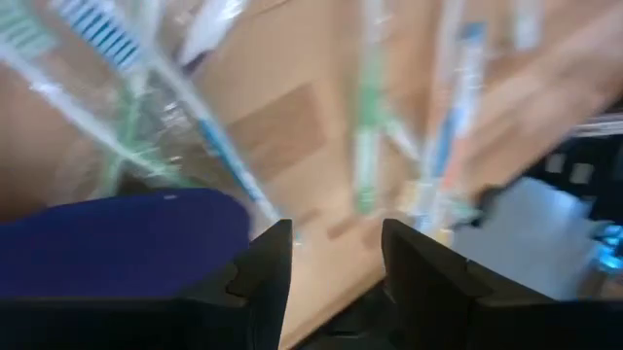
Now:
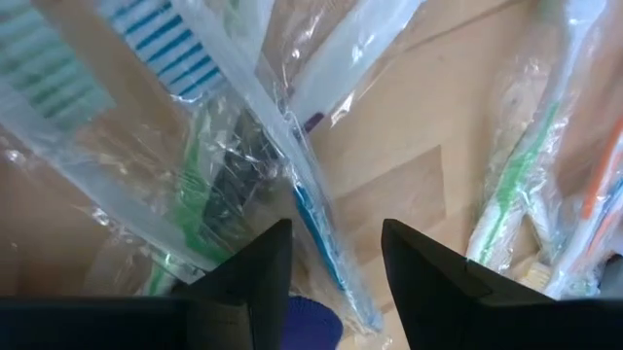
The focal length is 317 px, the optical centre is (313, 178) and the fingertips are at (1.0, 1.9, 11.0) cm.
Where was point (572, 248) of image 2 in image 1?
[438, 167]
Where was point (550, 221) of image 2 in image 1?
[413, 143]
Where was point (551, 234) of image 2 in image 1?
[416, 155]
